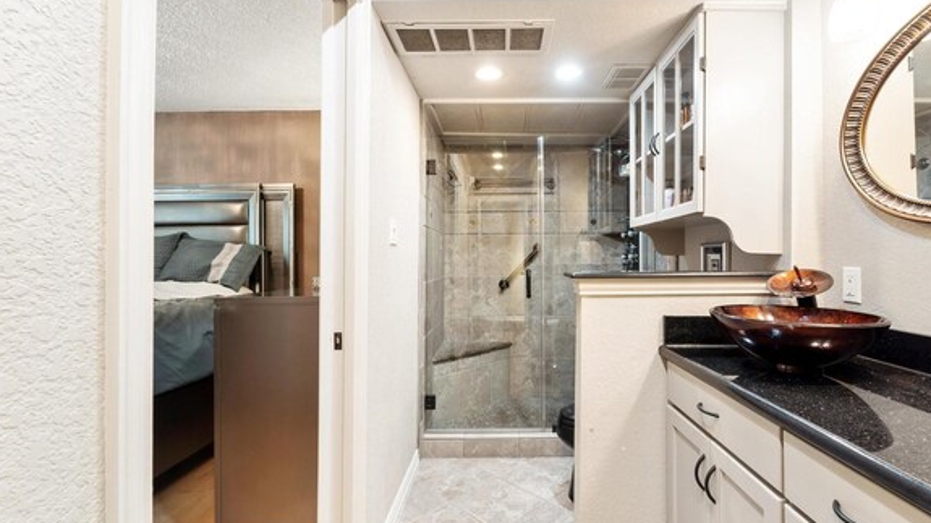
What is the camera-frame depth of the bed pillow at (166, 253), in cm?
306.2
